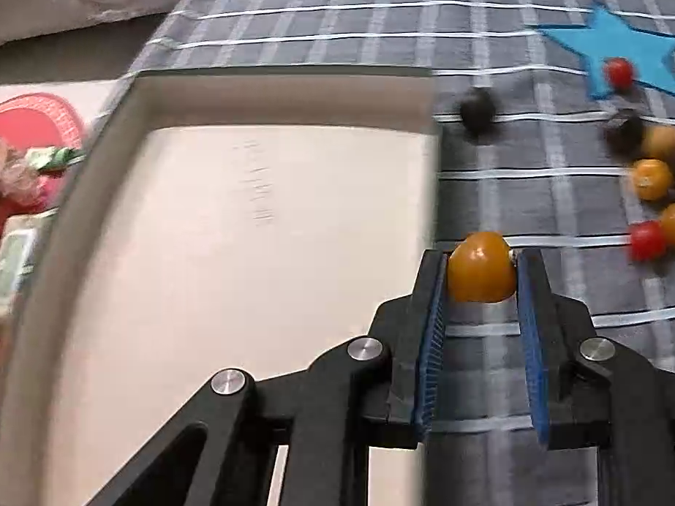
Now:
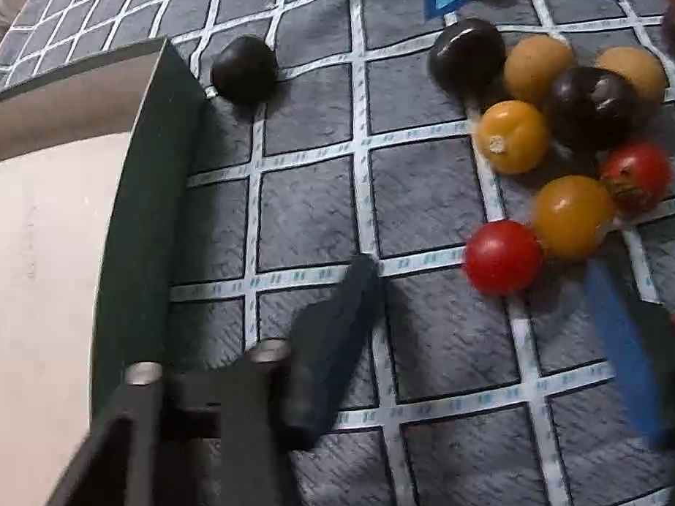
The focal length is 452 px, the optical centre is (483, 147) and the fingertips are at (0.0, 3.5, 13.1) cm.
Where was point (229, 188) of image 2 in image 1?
[469, 184]
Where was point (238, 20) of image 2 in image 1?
[447, 71]
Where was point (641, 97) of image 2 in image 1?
out of view
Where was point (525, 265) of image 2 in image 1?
[661, 246]
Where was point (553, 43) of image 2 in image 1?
[671, 130]
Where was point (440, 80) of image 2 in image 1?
[607, 142]
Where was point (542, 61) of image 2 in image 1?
[669, 139]
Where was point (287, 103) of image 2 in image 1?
[502, 138]
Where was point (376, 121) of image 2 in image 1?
[568, 160]
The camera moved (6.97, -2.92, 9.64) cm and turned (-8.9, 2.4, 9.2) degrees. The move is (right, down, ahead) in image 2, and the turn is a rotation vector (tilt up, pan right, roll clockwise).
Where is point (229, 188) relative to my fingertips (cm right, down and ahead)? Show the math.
Same point in image 1: (469, 184)
Lens distortion: too large to triangulate
Depth ≈ 13.8 cm
Right of the camera ≈ -8.8 cm
Down from the camera ≈ 1.4 cm
From the fingertips = (right, down, depth) − fingertips = (-8.8, 1.4, 13.8) − (0.0, 3.5, 13.1) = (-8.8, -2.1, 0.7) cm
Between the fingers? no
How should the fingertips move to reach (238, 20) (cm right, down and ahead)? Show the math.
Same point in image 1: (447, 71)
Lens distortion: too large to triangulate
Depth ≈ 18.5 cm
Right of the camera ≈ -11.6 cm
Down from the camera ≈ -6.0 cm
From the fingertips = (right, down, depth) − fingertips = (-11.6, -6.0, 18.5) − (0.0, 3.5, 13.1) = (-11.6, -9.5, 5.4) cm
Between the fingers? no
